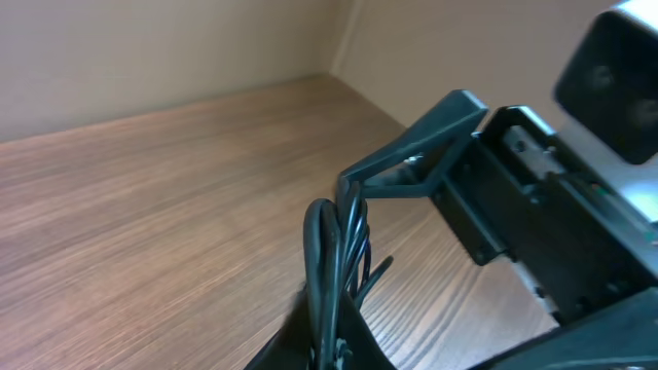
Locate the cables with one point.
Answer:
(334, 247)

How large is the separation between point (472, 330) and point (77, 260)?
1.888ft

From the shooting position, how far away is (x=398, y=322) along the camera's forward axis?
0.498m

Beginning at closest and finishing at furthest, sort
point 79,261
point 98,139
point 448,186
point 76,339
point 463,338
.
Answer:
point 448,186 < point 76,339 < point 79,261 < point 463,338 < point 98,139

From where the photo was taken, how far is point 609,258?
123 mm

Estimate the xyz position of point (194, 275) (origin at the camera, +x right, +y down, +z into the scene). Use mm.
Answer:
(-183, 122, 449)

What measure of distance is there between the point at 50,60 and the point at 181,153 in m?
0.225

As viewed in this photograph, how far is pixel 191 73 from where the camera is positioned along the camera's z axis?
26.95 inches

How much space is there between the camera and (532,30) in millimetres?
679

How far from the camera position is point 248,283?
0.467 m

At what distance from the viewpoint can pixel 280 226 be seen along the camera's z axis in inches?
21.82

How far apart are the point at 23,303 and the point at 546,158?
511 millimetres

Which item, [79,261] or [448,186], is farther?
[79,261]

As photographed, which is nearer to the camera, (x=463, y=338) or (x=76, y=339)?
(x=76, y=339)

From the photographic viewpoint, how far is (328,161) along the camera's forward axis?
0.715 meters

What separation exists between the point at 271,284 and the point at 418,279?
253 mm

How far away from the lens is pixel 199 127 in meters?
0.665

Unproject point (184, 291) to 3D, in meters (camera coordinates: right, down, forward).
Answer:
(-0.189, 0.138, 0.431)
